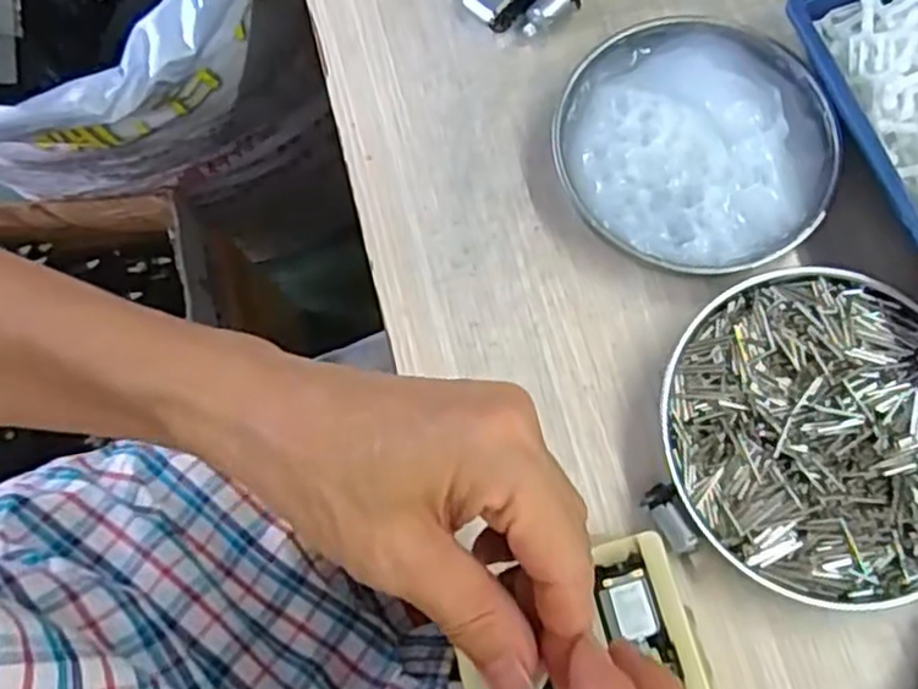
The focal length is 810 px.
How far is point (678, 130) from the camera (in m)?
0.38
